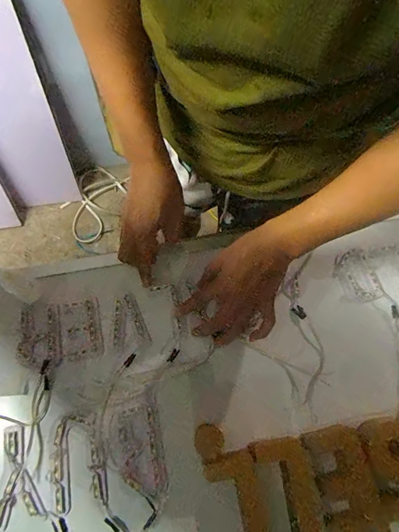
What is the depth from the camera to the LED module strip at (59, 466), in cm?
40.7
